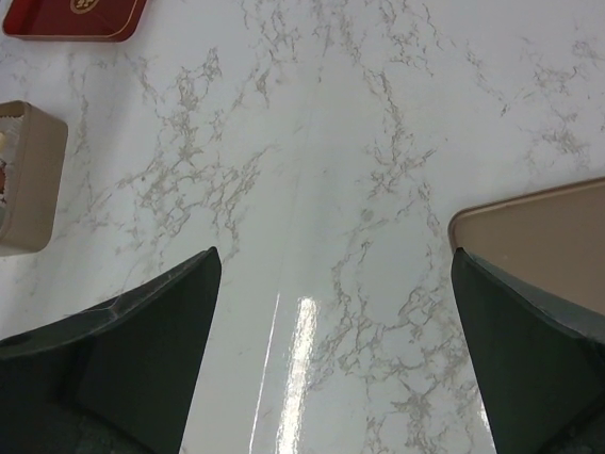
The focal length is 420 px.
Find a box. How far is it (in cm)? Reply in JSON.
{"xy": [32, 176], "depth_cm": 49.8}
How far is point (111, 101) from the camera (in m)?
0.553
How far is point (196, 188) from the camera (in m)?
0.480
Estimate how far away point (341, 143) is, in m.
0.451
